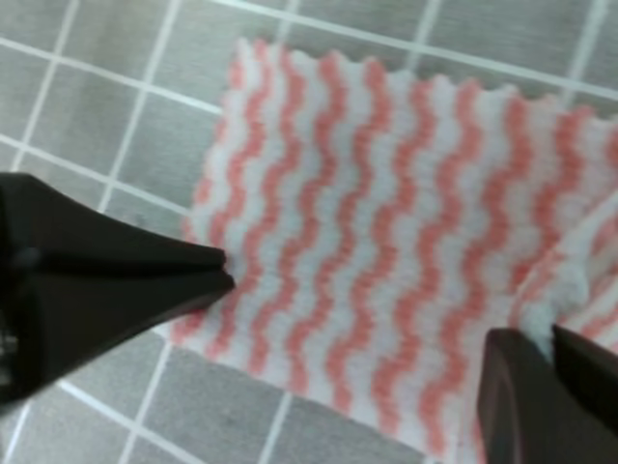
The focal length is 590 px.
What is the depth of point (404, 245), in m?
0.169
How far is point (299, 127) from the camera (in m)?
0.185
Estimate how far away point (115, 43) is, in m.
0.212
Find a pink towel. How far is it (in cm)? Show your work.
Pixel: (396, 215)
Edge pixels: (363, 421), (456, 85)
Size in pixels = sqrt((456 - 363)^2 + (421 - 85)^2) = 349 px
Real size: about 9.9 cm
Distance = focal length * real size / size in pixels = 590 * 9.9 / 349 = 16.7 cm
